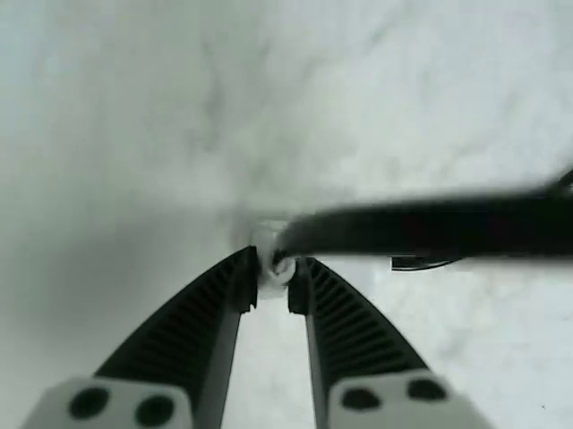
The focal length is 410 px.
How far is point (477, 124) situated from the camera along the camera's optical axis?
152 millimetres

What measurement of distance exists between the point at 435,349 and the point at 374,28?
5.10 inches

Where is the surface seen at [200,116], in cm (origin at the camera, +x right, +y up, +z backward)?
(-3.1, 3.5, -15.3)

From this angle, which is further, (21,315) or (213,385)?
(21,315)

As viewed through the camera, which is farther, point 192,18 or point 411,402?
point 192,18

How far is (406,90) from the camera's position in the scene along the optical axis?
15.0cm

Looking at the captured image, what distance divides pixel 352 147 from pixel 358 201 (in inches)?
0.84

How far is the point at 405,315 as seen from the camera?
16.8cm

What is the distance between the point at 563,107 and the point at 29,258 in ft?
0.694

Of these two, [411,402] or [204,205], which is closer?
[411,402]

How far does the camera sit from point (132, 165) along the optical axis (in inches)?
6.14

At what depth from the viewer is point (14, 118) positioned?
15.3cm

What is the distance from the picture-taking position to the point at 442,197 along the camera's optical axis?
6.16 inches

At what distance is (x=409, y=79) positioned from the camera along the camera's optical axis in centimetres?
14.9

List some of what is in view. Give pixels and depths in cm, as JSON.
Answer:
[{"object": "small white plug", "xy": [268, 256], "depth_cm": 13.7}]

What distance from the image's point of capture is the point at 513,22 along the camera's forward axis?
14.4 centimetres

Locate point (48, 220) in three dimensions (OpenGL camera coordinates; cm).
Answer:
(-9.1, -0.5, -15.9)

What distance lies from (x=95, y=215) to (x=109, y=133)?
1.28 inches
